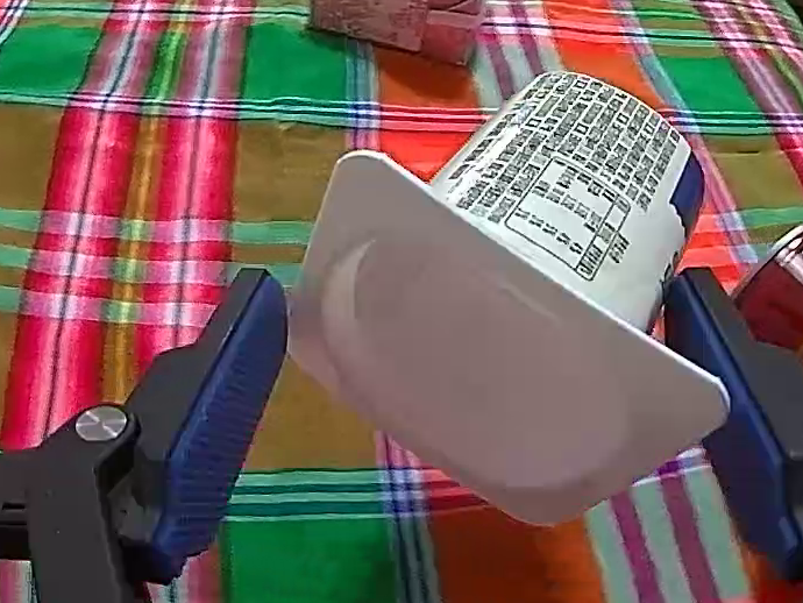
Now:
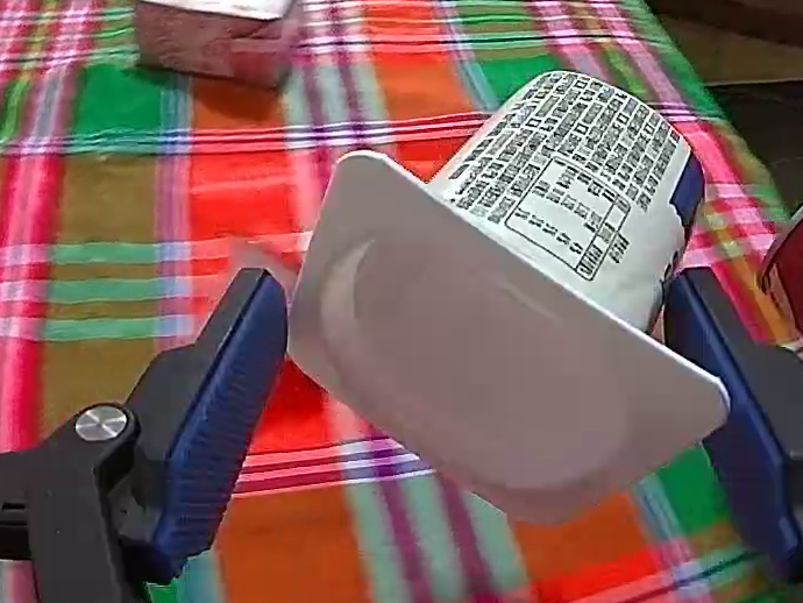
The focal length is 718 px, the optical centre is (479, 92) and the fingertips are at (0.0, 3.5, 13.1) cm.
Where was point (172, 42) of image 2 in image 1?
[358, 7]
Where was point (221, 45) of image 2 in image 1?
[416, 16]
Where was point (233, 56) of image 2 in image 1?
[425, 28]
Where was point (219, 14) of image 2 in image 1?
out of view
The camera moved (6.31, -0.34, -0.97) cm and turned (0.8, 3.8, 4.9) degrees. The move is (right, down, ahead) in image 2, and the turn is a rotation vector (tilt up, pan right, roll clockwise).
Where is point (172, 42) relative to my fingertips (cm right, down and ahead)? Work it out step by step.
Same point in image 1: (358, 7)
Lens distortion: too large to triangulate
Depth ≈ 29.2 cm
Right of the camera ≈ -13.4 cm
Down from the camera ≈ -2.2 cm
Offset = (right, down, depth) - fingertips = (-13.4, -2.2, 29.2) - (0.0, 3.5, 13.1) = (-13.4, -5.7, 16.1) cm
Between the fingers? no
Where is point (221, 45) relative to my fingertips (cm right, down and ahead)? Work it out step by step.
Same point in image 1: (416, 16)
Lens distortion: too large to triangulate
Depth ≈ 29.2 cm
Right of the camera ≈ -11.0 cm
Down from the camera ≈ -2.0 cm
Offset = (right, down, depth) - fingertips = (-11.0, -2.0, 29.2) - (0.0, 3.5, 13.1) = (-11.0, -5.5, 16.1) cm
Between the fingers? no
